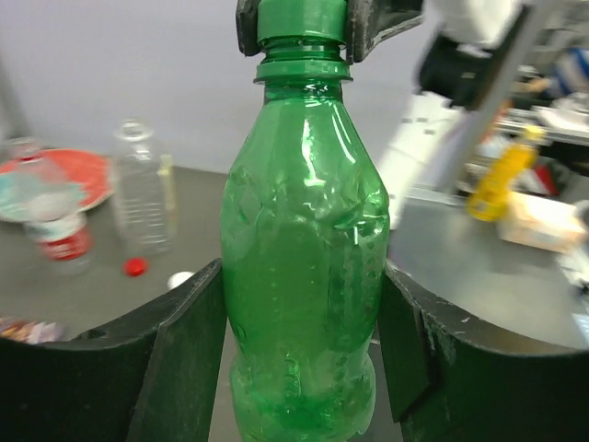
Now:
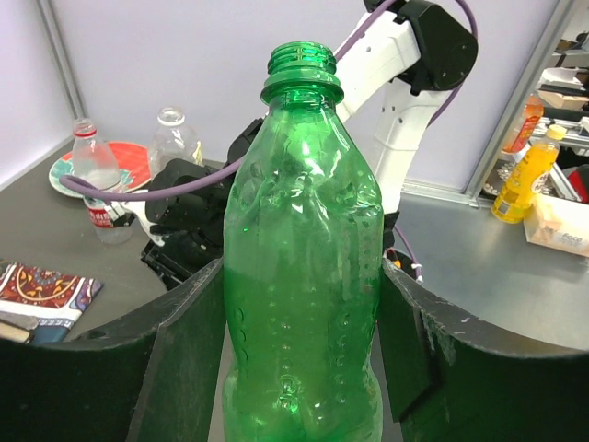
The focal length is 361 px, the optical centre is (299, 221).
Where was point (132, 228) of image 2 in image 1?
[94, 256]
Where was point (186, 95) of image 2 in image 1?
[142, 94]
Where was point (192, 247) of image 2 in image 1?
hidden
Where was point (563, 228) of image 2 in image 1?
[537, 226]
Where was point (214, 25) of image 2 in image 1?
[172, 16]
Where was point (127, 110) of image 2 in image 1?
[71, 110]
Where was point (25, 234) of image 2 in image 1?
out of view
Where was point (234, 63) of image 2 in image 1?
[196, 59]
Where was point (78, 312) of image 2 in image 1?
hidden
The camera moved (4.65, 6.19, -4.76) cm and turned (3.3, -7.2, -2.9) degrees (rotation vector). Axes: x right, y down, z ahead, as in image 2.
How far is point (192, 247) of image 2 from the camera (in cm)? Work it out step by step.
In image 1: hidden, so can't triangulate
Depth by eye ≈ 43.4 cm
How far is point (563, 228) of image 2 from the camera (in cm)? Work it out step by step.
In image 1: (537, 226)
Lens distortion: small
Corrected for the turn = (537, 226) rotated by (-3.3, 7.2, 2.9) degrees = (608, 263)
Disparity in x = 608 - 563 = 45 px
Pixels from centre = 608 - 299 = 309 px
Depth = (focal length · move right - pixels from centre · move ahead) / disparity = (361 · 4.65 - 309 · (-4.76)) / 45 = (1678.65 - (-1470.84)) / 45 = 3149.49 / 45 = 70.0 cm
